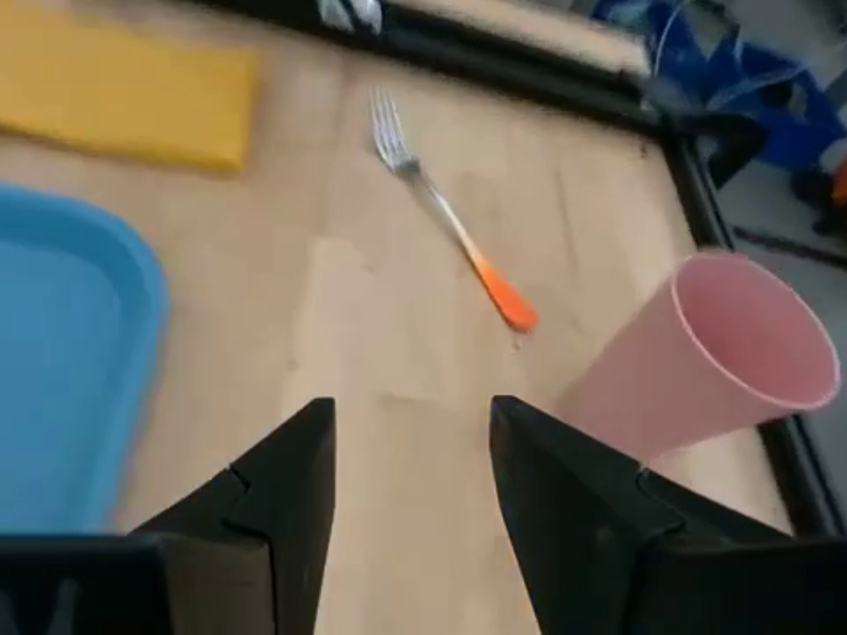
Prompt: Which answer, right or left, is the mistaken side of the gripper where the pink cup located at (667,371) sits in the camera view?
Response: left

Prompt: Should I tell a person facing the camera to turn to their right from the pink cup located at (667,371) to find the fork located at (397,157)?
Response: yes

Prompt: Would the pink cup located at (667,371) need a longer hook than the fork located at (397,157) to pull it in to the camera?
Response: no

Prompt: A robot ignoring depth compares the image sizes of the fork located at (397,157) and the pink cup located at (667,371). Would it overestimate or underestimate the true size of the pink cup located at (667,371) relative to the fork located at (397,157)?
Response: overestimate

